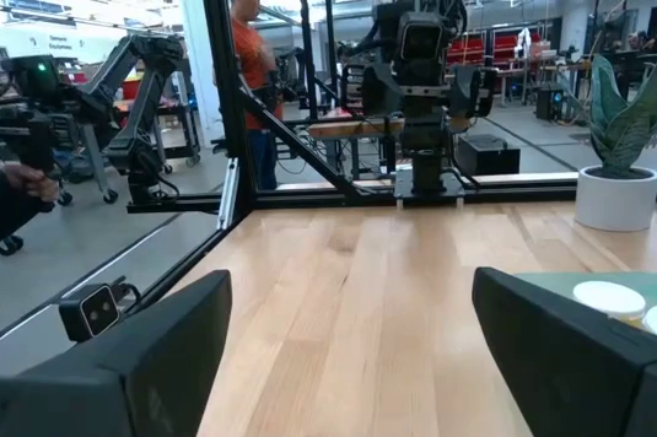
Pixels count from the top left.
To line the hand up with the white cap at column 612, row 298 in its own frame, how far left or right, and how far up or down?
right 0.206 m, down 0.101 m
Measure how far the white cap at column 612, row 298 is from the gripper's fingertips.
roughly 0.280 m
